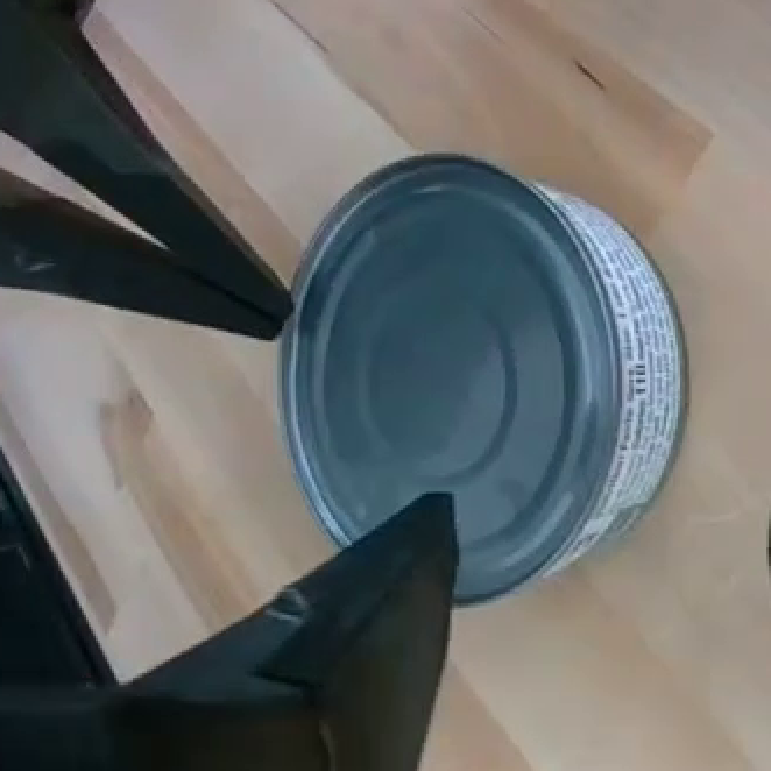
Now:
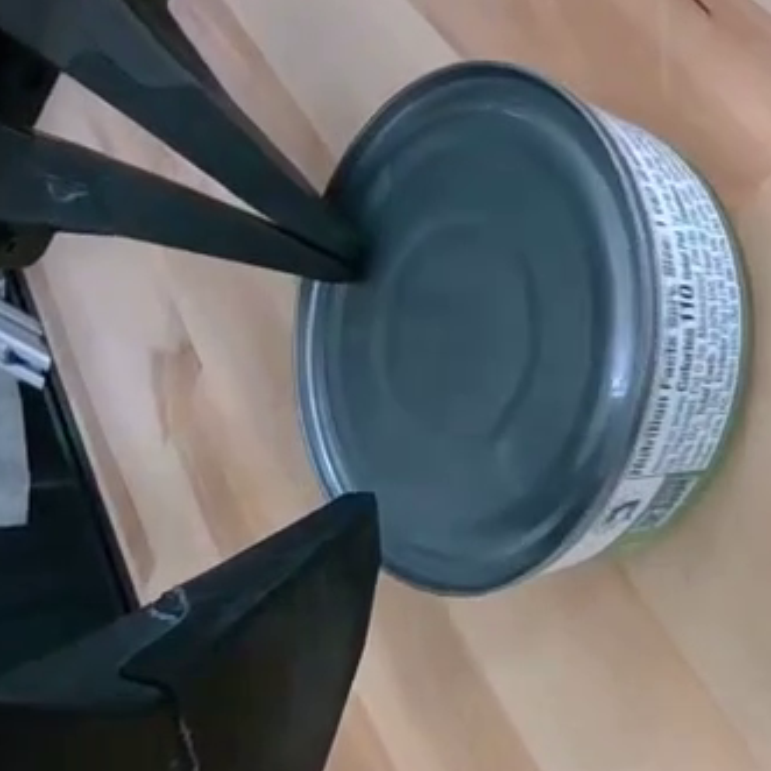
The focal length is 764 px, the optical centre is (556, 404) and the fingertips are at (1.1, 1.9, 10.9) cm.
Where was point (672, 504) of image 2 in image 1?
[631, 515]
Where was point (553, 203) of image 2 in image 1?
[516, 267]
